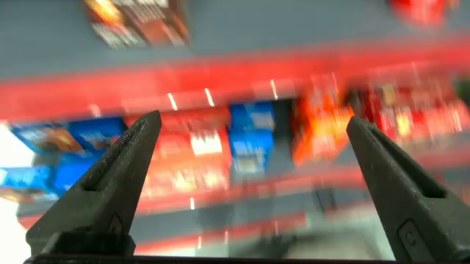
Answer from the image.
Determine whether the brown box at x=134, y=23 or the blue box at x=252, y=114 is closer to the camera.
brown box
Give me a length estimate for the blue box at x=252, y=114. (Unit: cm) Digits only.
9.5
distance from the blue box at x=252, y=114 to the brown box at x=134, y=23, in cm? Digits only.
36.2
